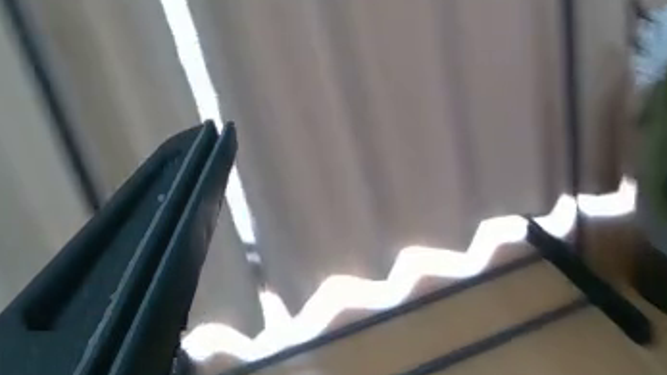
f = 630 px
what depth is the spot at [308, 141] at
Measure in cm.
114.1
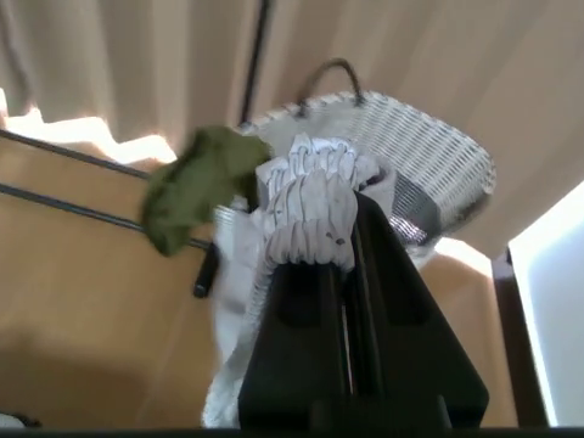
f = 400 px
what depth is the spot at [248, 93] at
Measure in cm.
72.3
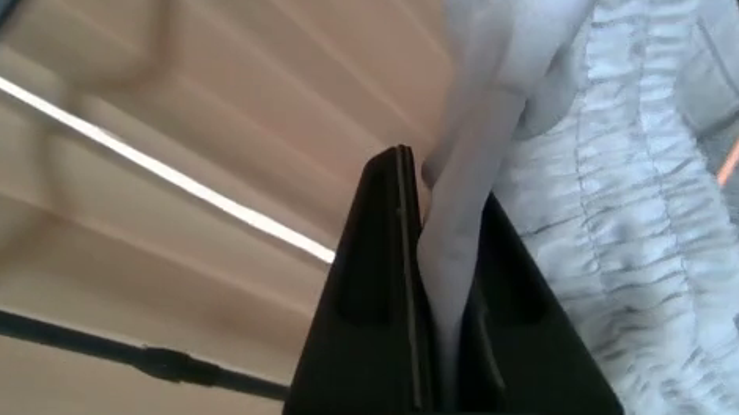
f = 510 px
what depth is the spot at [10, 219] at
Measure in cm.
60.4
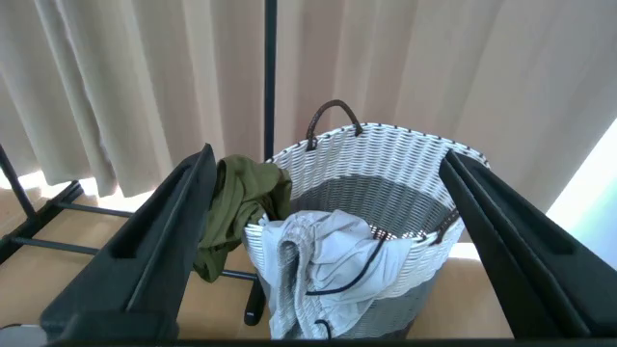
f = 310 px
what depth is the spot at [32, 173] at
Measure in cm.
113.6
